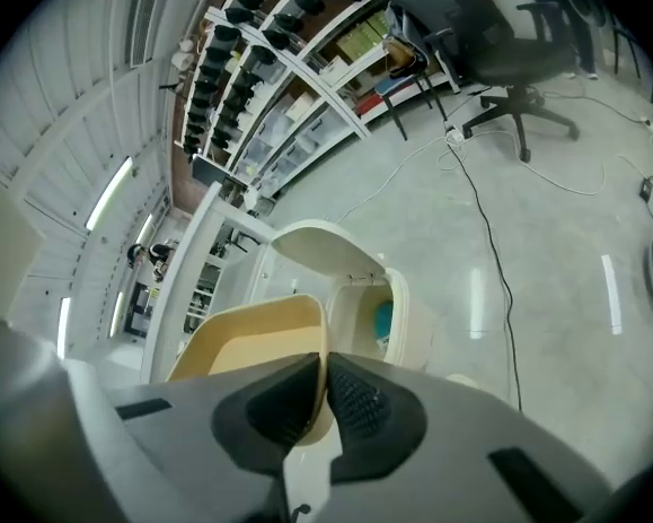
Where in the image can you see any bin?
(355, 308)

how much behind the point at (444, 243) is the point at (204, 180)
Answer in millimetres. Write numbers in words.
two thousand two hundred eighty-six millimetres

